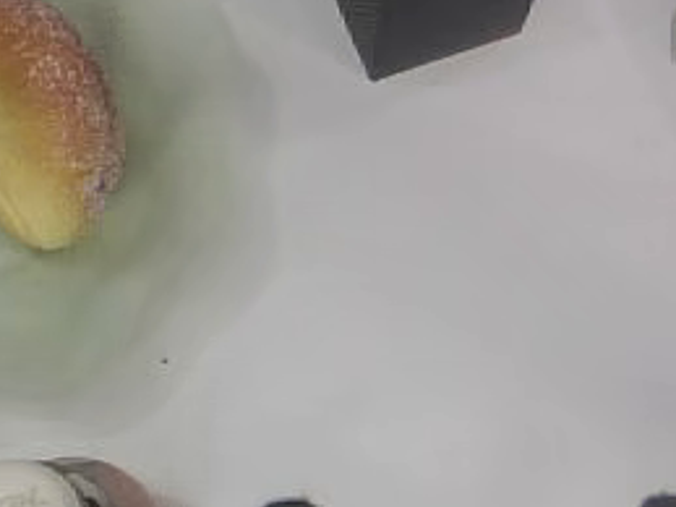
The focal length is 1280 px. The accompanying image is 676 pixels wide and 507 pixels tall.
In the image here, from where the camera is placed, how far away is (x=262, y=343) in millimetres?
511

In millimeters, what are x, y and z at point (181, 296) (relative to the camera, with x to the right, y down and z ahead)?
(-61, 17, 515)

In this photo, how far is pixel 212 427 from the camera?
1.644 ft

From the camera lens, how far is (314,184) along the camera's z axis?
530mm

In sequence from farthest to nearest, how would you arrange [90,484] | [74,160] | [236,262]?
[236,262] > [74,160] > [90,484]

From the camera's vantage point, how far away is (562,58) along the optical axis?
55.0 cm

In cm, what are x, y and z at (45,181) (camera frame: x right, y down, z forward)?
(-10.3, -2.6, 47.1)

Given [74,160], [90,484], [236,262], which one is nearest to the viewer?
[90,484]

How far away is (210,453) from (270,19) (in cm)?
18.5

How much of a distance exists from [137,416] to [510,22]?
22.2cm

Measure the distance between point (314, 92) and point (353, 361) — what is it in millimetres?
116

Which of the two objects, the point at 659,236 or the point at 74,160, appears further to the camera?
the point at 659,236

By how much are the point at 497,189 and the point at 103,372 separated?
0.571 feet

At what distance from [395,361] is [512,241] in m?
0.071

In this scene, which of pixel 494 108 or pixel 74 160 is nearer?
pixel 74 160

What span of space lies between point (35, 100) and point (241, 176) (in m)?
0.093

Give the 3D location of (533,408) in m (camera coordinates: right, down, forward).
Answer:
(0.078, 0.062, 0.506)

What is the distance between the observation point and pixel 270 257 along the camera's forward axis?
0.521 meters

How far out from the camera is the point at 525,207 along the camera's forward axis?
0.530 m

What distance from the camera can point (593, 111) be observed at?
543mm

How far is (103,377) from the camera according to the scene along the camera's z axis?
50.6 cm

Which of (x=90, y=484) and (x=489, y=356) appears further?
(x=489, y=356)

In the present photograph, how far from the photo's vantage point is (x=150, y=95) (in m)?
0.515
